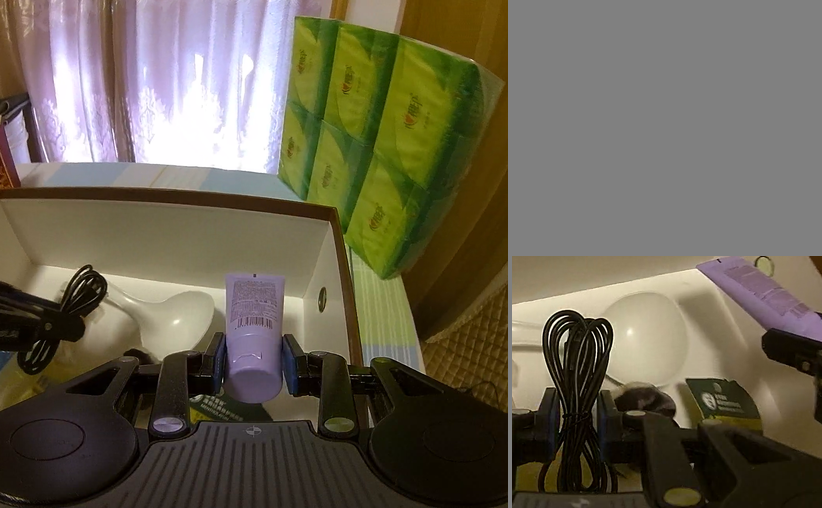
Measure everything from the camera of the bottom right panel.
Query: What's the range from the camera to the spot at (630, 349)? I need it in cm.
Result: Around 24.9 centimeters.
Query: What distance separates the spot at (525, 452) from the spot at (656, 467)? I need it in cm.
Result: Around 4.1 centimeters.
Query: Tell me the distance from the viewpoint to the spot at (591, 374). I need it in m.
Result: Around 0.153 meters.
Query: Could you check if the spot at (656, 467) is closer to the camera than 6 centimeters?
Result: No.
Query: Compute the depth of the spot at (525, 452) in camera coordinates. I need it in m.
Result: Around 0.093 meters.
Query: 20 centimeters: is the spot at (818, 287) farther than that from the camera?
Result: Yes.
